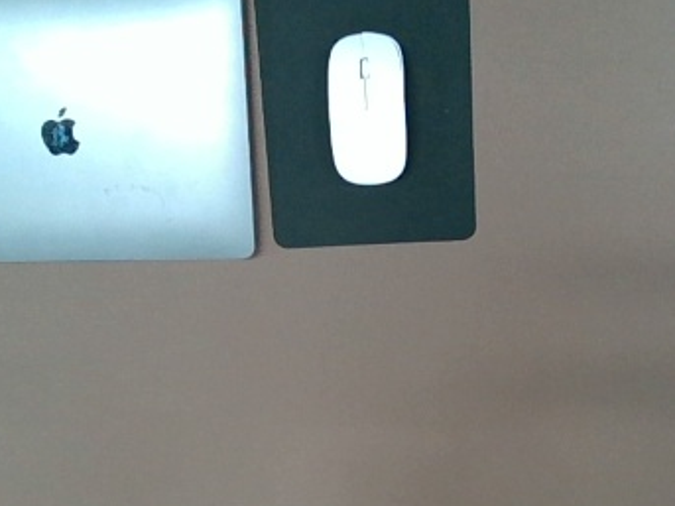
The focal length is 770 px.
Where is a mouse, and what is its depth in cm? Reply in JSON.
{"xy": [367, 60], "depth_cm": 56.7}
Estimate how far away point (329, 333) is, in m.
0.63
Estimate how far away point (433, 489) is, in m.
0.66
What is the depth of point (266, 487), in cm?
66.4
